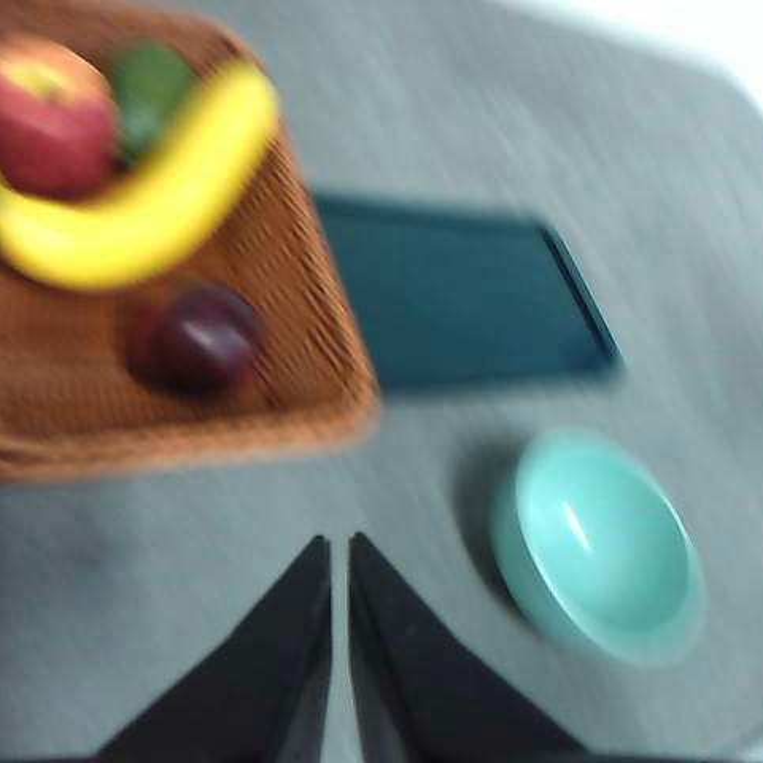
Q: If the arm jogs its gripper a bit to the left in the camera image, does that move it away from or toward the banana?
A: toward
Q: A horizontal line sweeps up the photo from the bottom edge. Which of the banana or the green fruit at (150, 78) does it touch first?
A: the banana
Q: Which side of the photo, top or bottom, should a crop start from so that the banana disappears before the green fruit at (150, 78)?
A: bottom
